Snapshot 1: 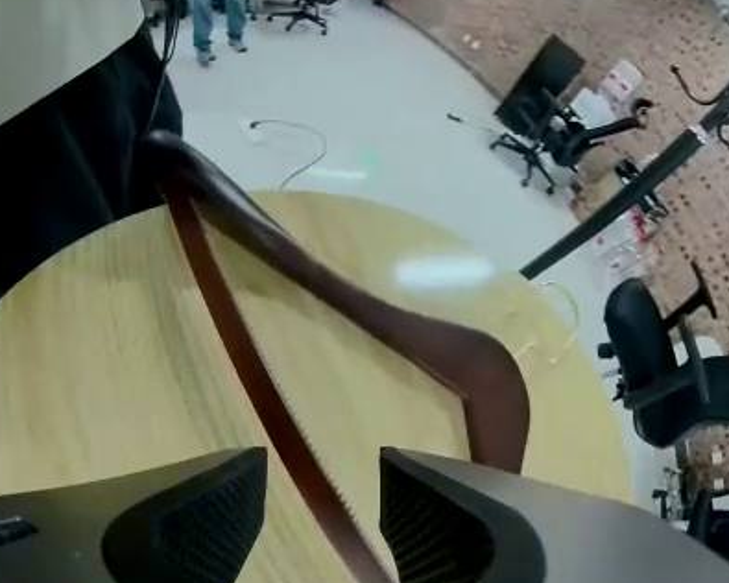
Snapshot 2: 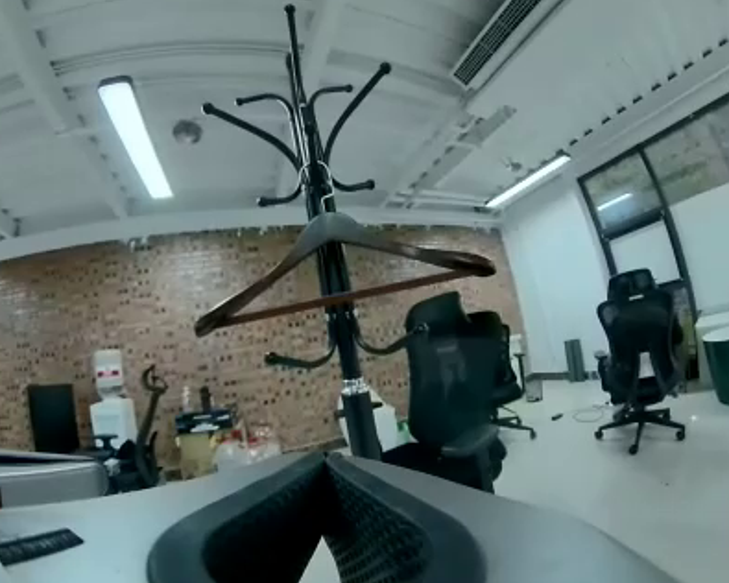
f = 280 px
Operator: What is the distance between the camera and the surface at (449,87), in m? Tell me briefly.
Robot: Roughly 3.20 m from the viewpoint.
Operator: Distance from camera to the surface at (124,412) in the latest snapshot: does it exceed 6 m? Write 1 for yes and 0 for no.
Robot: 0
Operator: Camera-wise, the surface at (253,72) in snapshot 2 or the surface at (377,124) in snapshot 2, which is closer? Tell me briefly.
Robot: The surface at (253,72) in snapshot 2 is closer.
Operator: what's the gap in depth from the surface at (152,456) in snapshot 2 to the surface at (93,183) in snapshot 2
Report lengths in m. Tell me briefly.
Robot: Around 0.82 m deeper.
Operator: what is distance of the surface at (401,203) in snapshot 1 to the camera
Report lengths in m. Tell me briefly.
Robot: Somewhere near 2.26 m.
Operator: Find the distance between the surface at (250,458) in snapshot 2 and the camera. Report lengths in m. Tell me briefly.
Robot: 2.63 m or so.
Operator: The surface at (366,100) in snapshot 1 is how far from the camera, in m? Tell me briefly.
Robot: Roughly 2.90 m.
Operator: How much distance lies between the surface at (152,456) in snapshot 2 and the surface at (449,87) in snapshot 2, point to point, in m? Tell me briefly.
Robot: My estimate is 5.61 m.
